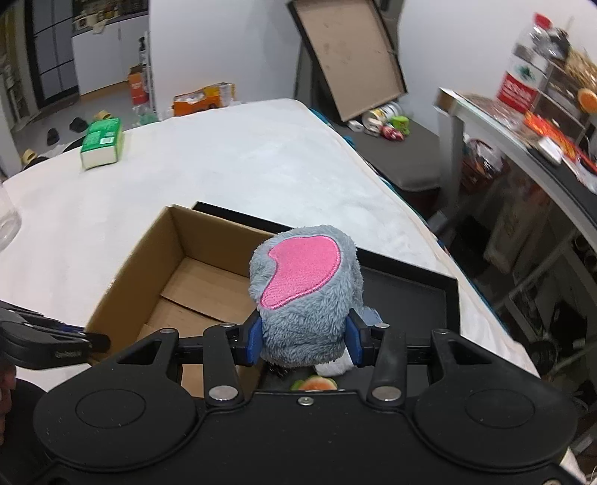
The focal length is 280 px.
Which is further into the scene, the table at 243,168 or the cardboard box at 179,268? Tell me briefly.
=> Farther: the table
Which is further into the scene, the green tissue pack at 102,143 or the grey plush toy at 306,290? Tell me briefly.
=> Farther: the green tissue pack
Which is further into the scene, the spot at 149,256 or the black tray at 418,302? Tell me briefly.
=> Farther: the black tray at 418,302
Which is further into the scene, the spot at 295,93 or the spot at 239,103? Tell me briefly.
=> Farther: the spot at 295,93
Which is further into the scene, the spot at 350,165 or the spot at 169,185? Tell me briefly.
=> Farther: the spot at 350,165
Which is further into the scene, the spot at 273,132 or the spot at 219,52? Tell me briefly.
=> Farther: the spot at 219,52
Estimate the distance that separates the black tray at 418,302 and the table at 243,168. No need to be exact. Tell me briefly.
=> Just about 37 cm.
